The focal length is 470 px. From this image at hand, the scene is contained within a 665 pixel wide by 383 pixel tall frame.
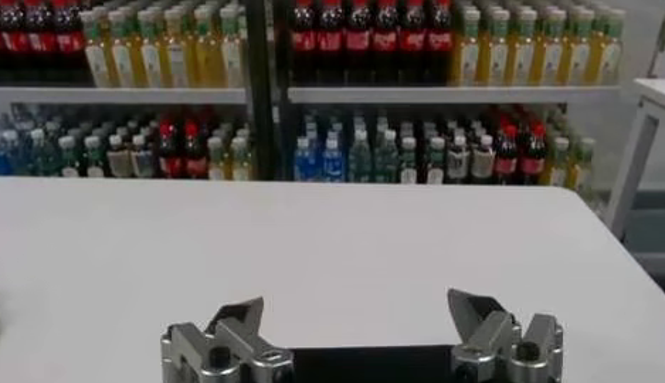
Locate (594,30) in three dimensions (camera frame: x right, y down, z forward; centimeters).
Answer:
(68.6, -42.0, 121.0)

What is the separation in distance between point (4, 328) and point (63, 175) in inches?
47.28

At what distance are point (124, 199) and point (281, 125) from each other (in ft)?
2.42

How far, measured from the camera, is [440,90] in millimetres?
1235

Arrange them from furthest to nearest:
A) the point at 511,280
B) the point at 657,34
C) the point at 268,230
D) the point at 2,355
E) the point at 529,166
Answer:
1. the point at 529,166
2. the point at 657,34
3. the point at 268,230
4. the point at 511,280
5. the point at 2,355

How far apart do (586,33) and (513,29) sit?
185 millimetres

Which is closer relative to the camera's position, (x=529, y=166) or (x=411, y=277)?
(x=411, y=277)

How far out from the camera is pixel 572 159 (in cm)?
131.9

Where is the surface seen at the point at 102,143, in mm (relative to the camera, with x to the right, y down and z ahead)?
(-669, -138, 1392)

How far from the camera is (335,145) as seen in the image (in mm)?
1341

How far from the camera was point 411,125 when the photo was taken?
1.44m

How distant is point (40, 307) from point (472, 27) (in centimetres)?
114.4

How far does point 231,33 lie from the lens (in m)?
1.25

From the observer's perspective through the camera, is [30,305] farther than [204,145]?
No

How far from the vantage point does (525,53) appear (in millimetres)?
1222

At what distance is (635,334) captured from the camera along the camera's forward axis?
1.157 feet

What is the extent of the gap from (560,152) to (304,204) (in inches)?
40.26

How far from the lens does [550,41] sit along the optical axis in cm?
120.8

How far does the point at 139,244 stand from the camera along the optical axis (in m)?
0.47

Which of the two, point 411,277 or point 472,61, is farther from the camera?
point 472,61

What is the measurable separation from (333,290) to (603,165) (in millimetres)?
1247

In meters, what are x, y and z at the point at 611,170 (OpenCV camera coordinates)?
(0.826, -0.061, 1.357)

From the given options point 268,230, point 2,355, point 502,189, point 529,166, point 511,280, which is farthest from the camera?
point 529,166
